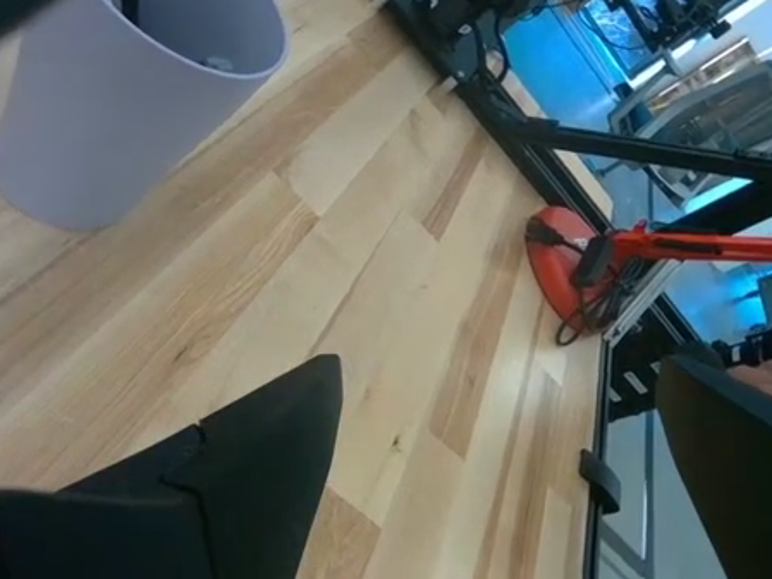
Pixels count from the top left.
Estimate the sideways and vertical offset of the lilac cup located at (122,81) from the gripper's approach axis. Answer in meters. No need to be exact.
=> left: 0.13 / up: 0.05
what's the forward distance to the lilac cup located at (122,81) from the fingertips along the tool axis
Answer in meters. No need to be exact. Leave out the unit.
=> 0.10
